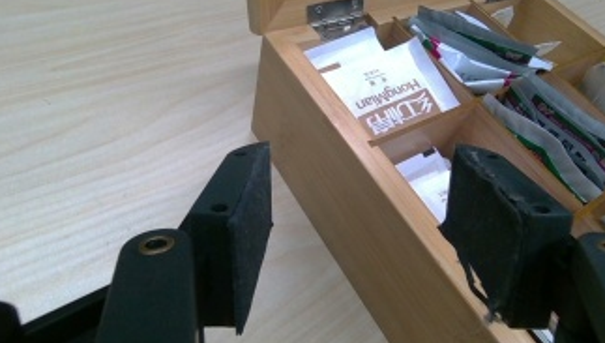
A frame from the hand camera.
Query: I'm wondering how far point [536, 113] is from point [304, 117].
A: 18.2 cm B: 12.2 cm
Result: B: 12.2 cm
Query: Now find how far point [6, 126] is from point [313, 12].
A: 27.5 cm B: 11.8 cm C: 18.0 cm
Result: C: 18.0 cm
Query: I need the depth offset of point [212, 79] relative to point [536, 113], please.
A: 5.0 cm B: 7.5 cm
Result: B: 7.5 cm
